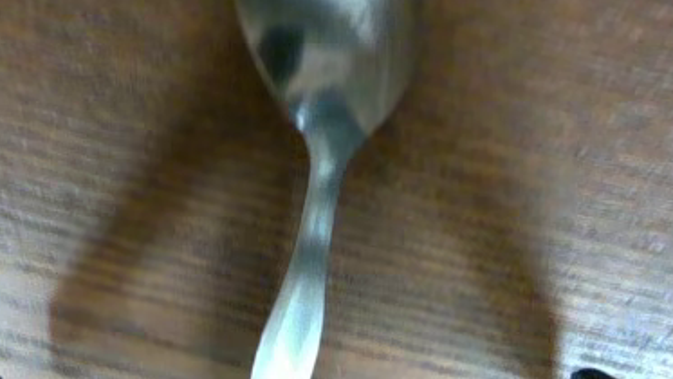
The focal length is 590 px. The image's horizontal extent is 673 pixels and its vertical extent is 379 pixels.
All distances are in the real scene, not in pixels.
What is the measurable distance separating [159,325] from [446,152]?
0.056 m

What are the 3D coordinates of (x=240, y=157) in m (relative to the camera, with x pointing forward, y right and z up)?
(0.091, -0.015, 0.005)

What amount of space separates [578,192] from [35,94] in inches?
3.40

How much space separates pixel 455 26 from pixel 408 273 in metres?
0.040

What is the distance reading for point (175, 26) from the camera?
3.35 inches

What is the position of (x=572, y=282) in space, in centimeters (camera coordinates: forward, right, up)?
(10.0, 3.9, -1.5)

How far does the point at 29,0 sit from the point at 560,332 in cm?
10.0

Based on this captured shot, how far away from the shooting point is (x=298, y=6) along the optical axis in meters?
0.081

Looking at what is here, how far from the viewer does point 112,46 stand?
0.085 meters

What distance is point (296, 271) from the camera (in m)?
0.095

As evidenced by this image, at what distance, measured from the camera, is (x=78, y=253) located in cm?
9.5

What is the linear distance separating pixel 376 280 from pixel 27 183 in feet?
0.194

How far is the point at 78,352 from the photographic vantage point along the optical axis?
10.1cm

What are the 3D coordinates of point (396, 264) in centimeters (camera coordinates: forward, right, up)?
(9.8, 1.0, -1.2)

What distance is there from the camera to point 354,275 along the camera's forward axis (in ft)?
0.322

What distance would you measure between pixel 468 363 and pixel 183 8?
0.248 ft

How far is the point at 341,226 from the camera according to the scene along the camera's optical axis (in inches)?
3.76

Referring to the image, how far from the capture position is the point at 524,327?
0.336ft
